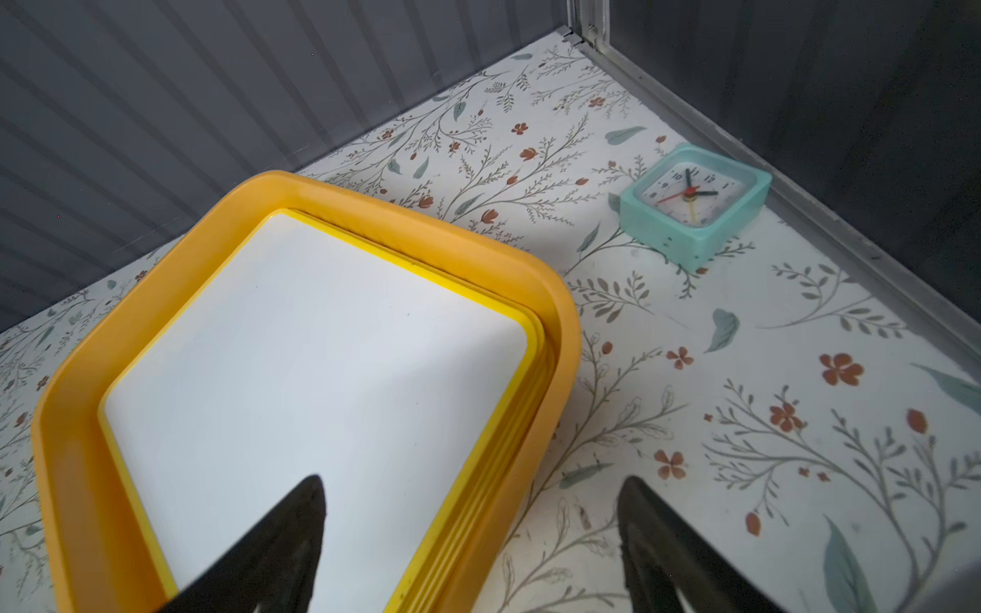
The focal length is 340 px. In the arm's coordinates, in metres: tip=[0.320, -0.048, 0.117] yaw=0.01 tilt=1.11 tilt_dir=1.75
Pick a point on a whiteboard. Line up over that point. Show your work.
Whiteboard: pixel (318, 360)
Spot straight below the gripper: (540, 528)
Offset right in the image ~ -0.117 m
Offset up in the image ~ 0.079 m
Image right, in the arm's axes = (cos(yaw), sin(yaw)) = (cos(0.01), sin(0.01)) = (1.000, 0.010)
Image up, in the arm's axes = (-sin(yaw), cos(yaw)) = (-0.010, 1.000)
Move = offset right * image right + offset up * image up = -0.117 * (1.000, 0.010) + 0.079 * (-0.010, 1.000) = (-0.118, 0.078) m
Goal = tip + move = (0.320, -0.048) + (-0.118, 0.078) = (0.202, 0.030) m
Length of the move = sqrt((-0.118)**2 + 0.078**2) = 0.141 m
Already lined up (within 0.02 m)? 0.141 >= 0.02, so no
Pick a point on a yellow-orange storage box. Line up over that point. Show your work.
Yellow-orange storage box: pixel (413, 230)
Spot straight below the gripper: (540, 528)
Offset right in the image ~ -0.053 m
Offset up in the image ~ 0.145 m
Image right, in the arm's axes = (cos(yaw), sin(yaw)) = (cos(0.01), sin(0.01)) = (1.000, 0.010)
Image up, in the arm's axes = (-sin(yaw), cos(yaw)) = (-0.010, 1.000)
Move = offset right * image right + offset up * image up = -0.053 * (1.000, 0.010) + 0.145 * (-0.010, 1.000) = (-0.054, 0.144) m
Goal = tip + move = (0.320, -0.048) + (-0.054, 0.144) = (0.266, 0.096) m
Length of the move = sqrt((-0.054)**2 + 0.144**2) = 0.154 m
Already lined up (within 0.02 m)? 0.154 >= 0.02, so no
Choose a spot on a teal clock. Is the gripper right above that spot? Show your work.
Teal clock: pixel (696, 204)
Spot straight below the gripper: (540, 528)
Offset right in the image ~ 0.118 m
Offset up in the image ~ 0.157 m
Image right, in the arm's axes = (cos(yaw), sin(yaw)) = (cos(0.01), sin(0.01)) = (1.000, 0.010)
Image up, in the arm's axes = (-sin(yaw), cos(yaw)) = (-0.010, 1.000)
Move = offset right * image right + offset up * image up = 0.118 * (1.000, 0.010) + 0.157 * (-0.010, 1.000) = (0.116, 0.158) m
Goal = tip + move = (0.320, -0.048) + (0.116, 0.158) = (0.436, 0.110) m
Length of the move = sqrt(0.116**2 + 0.158**2) = 0.196 m
Lined up (within 0.02 m)? 0.196 >= 0.02, so no
